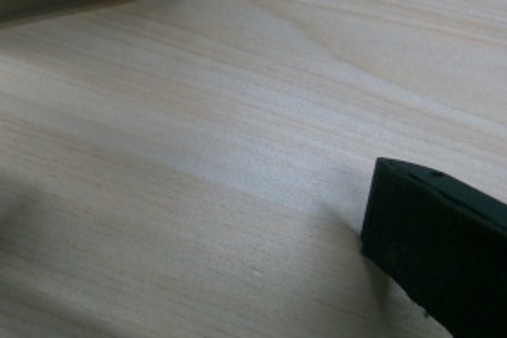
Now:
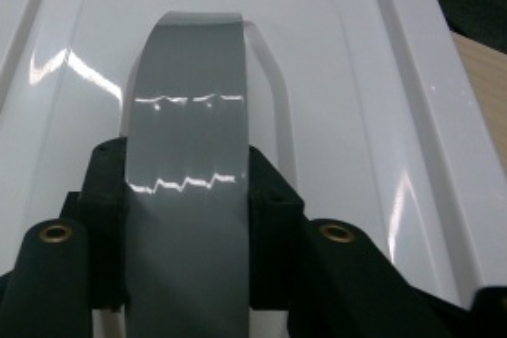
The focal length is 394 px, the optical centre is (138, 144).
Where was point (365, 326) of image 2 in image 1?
on the gripper
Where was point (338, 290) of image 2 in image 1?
on the gripper
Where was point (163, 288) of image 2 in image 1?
out of view
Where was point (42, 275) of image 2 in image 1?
on the gripper
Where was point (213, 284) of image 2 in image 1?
out of view
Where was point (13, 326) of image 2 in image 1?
on the gripper
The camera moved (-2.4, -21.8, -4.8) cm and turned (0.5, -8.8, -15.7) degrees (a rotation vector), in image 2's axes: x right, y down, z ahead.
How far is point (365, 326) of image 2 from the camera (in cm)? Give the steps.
Same point in image 1: it moves with the camera, so can't triangulate
Depth ≈ 5.0 cm
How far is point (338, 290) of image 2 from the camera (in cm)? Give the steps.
Same point in image 1: it moves with the camera, so can't triangulate
Depth ≈ 5.7 cm
